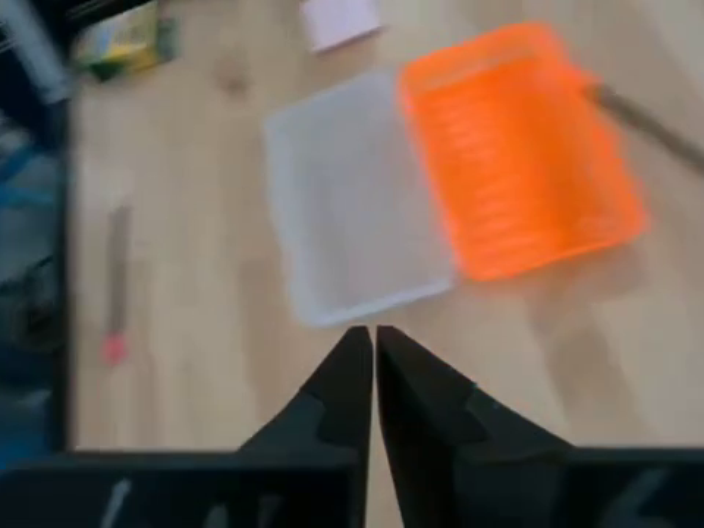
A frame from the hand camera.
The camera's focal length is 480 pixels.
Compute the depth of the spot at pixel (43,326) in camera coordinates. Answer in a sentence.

It's 44.7 cm away.

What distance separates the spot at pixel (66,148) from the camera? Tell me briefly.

Maybe 57.3 cm.

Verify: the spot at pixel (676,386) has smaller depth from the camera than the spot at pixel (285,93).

Yes

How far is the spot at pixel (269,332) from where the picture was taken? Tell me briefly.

Approximately 42.5 cm.

